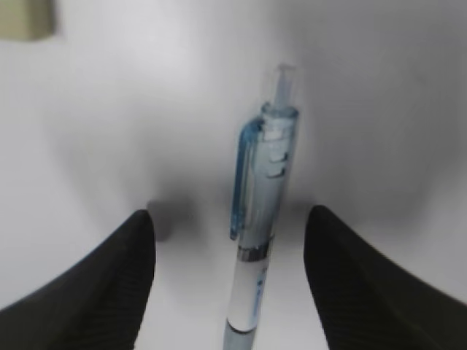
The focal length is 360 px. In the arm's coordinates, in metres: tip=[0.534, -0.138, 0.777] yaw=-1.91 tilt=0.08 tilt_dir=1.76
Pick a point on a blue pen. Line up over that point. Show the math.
Blue pen: at (266, 144)
Where the gripper would land: (231, 234)
Gap right in the picture ~ 0.011 m
Gap up in the picture ~ 0.032 m
Picture right, in the arm's axes = (cos(yaw), sin(yaw)) = (cos(-1.91), sin(-1.91)) = (-0.333, -0.943)
Picture up, in the arm's axes = (-sin(yaw), cos(yaw)) = (0.943, -0.333)
Move = gap right * picture right + gap up * picture up = 0.011 * (-0.333, -0.943) + 0.032 * (0.943, -0.333) = (0.027, -0.021) m
New position = tip + move = (0.534, -0.138) + (0.027, -0.021) = (0.561, -0.159) m
Distance to move = sqrt(0.027**2 + (-0.021)**2) = 0.034 m
Lined up already (within 0.02 m)? 0.034 >= 0.02, so no
